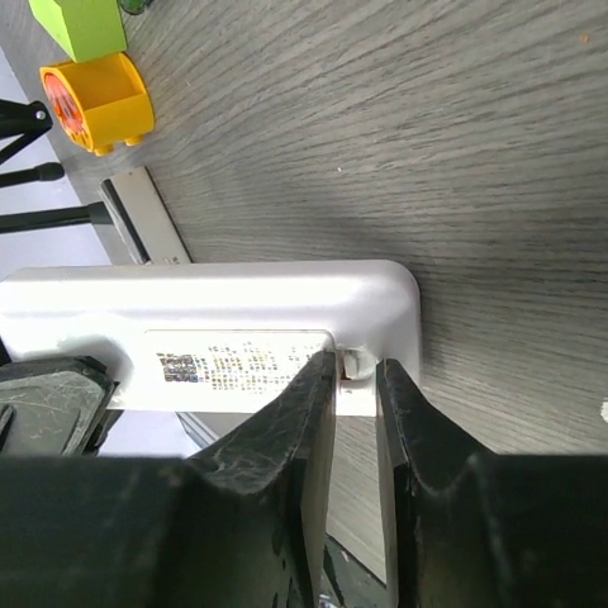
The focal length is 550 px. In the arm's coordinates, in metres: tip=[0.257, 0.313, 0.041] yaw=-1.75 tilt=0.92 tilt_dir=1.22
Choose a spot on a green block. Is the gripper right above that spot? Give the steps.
Green block: at (84, 32)
Going straight down, the gripper lands at: (358, 365)
Offset right in the image: about -0.191 m
Offset up in the image: about 0.042 m
Image right, in the arm's axes = (cos(yaw), sin(yaw)) = (cos(-1.75), sin(-1.75)) = (-0.178, -0.984)
Image up, in the arm's axes = (-sin(yaw), cos(yaw)) = (0.984, -0.178)
Move = offset right * image right + offset up * image up = -0.191 * (-0.178, -0.984) + 0.042 * (0.984, -0.178) = (0.075, 0.180) m
Target = tip + move = (0.257, 0.313) + (0.075, 0.180) = (0.332, 0.493) m
Length of the move = sqrt(0.075^2 + 0.180^2) = 0.195 m
Lined up (within 0.02 m)? 0.195 >= 0.02, so no
